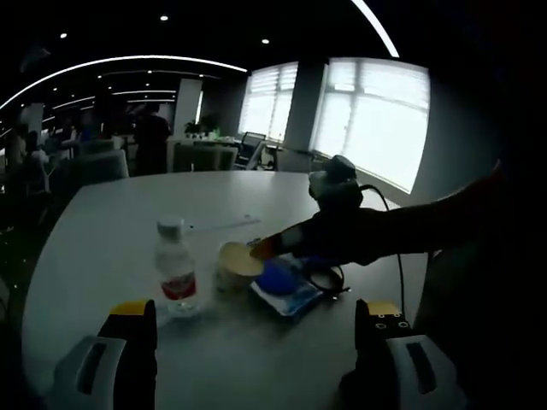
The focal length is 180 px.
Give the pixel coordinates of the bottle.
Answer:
[175,275]

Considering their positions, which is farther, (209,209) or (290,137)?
(290,137)

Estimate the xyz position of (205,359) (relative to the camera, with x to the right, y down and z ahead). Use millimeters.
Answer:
(-94, 225, 210)

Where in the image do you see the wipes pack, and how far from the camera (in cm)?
(285, 285), 36.1 cm

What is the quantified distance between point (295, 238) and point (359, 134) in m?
2.732

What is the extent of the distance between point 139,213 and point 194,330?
1.563ft

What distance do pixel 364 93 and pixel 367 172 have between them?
1.253 metres

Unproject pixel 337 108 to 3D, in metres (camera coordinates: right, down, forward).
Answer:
(1.183, -1.768, 2.417)

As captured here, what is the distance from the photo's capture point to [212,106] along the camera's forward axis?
489.5 cm

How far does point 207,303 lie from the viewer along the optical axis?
30.7cm

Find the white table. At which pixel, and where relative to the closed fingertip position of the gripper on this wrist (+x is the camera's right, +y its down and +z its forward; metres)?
(112, 231), offset (-0.474, -0.003, 0.293)

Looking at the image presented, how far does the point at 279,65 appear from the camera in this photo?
10.132 ft

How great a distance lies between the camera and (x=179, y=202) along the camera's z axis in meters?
0.642

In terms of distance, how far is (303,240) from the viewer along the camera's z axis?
0.704 feet

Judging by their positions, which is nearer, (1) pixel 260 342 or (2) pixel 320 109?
(1) pixel 260 342

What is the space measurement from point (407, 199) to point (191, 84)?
5.905 m

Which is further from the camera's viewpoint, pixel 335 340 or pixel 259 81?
pixel 259 81

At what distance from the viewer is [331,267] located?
17.39 inches

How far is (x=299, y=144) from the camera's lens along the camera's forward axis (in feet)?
10.291

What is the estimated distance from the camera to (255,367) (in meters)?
0.212
